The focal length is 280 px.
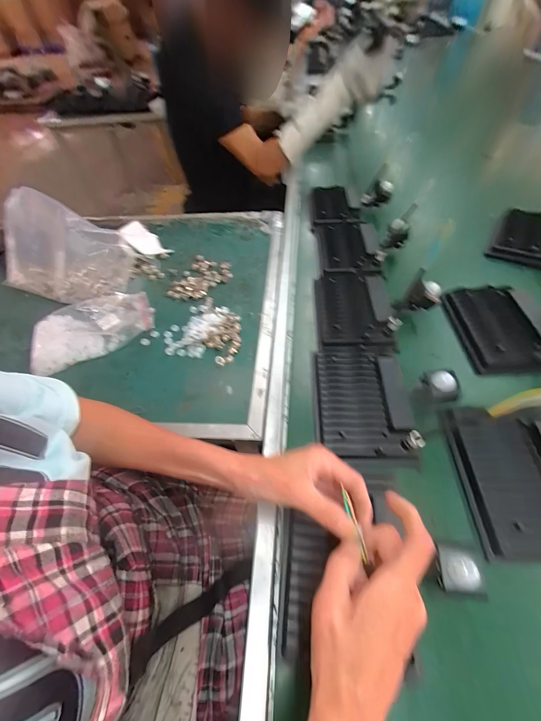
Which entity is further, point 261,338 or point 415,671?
point 261,338

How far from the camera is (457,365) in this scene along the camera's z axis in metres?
0.423

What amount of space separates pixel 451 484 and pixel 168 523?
0.355 metres

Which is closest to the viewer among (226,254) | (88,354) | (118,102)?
(88,354)

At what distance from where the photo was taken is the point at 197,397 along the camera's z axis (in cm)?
40.1

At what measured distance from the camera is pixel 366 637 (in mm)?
150

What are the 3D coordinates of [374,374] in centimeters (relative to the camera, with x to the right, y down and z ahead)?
(15.0, 2.2, 39.6)

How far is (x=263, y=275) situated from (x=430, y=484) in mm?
463

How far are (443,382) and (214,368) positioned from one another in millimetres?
317

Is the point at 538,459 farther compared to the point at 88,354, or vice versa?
the point at 88,354

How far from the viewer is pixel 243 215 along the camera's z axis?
2.420 feet

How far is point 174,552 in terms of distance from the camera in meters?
0.318

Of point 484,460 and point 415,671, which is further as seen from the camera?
point 484,460

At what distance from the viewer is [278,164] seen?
0.908 meters

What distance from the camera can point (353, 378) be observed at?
39.6 centimetres

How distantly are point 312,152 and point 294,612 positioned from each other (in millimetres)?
1204

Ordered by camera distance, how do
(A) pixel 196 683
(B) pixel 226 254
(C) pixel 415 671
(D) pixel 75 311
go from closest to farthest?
(C) pixel 415 671, (A) pixel 196 683, (D) pixel 75 311, (B) pixel 226 254

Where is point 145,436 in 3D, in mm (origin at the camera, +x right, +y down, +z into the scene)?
(-130, 82, 289)

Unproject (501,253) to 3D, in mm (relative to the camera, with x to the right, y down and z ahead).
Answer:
(464, -210, 566)

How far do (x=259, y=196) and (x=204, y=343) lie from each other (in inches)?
37.06

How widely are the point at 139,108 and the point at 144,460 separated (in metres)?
1.741

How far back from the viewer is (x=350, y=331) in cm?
45.4

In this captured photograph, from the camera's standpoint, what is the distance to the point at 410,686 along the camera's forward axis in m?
0.221
